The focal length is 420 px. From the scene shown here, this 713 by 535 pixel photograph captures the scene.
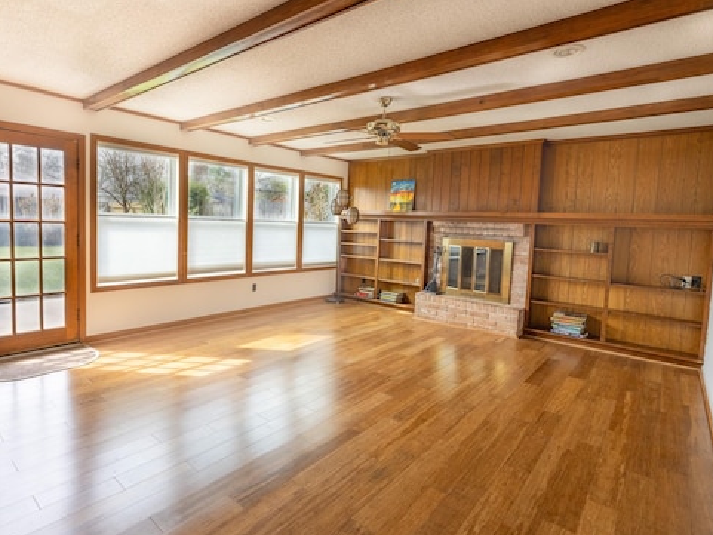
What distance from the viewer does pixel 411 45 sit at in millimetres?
2832

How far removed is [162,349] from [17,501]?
245 centimetres

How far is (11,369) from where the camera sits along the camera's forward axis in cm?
365

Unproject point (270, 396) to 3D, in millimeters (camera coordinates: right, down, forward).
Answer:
(-710, 1042, 3431)

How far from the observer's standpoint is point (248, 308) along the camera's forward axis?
6291 mm

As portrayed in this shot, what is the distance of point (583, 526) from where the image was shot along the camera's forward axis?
2210 mm

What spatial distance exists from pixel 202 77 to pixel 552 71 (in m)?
2.82

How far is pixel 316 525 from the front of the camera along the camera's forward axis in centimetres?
205

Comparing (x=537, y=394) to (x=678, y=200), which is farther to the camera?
(x=678, y=200)

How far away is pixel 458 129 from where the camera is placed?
5.29 metres

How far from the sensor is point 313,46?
9.43 feet

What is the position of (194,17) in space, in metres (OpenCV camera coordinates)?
(-0.98, -1.52, 2.45)

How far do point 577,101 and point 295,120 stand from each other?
9.60 feet

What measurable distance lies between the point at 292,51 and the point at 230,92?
4.01 ft

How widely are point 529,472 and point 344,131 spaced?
4005 millimetres

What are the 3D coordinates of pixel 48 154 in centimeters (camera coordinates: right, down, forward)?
(-313, -114, 404)

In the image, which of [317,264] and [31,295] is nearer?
[31,295]

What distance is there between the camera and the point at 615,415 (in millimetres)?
3506

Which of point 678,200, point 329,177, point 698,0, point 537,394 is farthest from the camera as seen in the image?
point 329,177

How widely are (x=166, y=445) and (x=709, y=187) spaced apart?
590 cm

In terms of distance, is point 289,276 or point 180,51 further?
point 289,276

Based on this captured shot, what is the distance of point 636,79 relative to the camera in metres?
3.17

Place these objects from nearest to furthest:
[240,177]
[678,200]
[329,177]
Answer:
[678,200], [240,177], [329,177]
